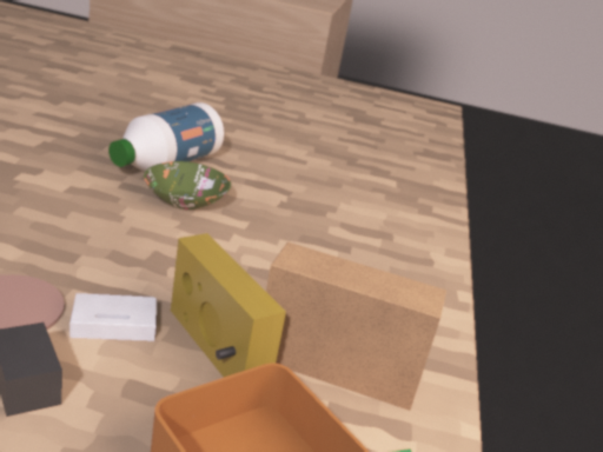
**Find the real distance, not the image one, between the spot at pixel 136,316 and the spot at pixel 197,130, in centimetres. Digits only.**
33.6

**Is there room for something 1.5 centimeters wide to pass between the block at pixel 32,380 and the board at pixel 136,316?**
yep

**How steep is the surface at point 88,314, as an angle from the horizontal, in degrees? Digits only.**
1

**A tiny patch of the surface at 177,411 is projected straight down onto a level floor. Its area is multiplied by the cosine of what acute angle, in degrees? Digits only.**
90

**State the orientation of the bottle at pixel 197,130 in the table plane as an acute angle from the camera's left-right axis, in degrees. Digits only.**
57

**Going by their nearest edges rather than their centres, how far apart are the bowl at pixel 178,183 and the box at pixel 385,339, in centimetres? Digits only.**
19.3

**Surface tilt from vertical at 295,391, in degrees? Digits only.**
0

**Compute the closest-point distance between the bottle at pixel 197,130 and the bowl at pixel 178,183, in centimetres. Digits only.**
0.5

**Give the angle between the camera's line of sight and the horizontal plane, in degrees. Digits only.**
27

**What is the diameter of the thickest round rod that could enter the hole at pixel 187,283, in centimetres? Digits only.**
1.9

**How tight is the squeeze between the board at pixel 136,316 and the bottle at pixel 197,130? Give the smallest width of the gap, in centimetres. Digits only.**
23.9

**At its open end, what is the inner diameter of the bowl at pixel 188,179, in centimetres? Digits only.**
9.1

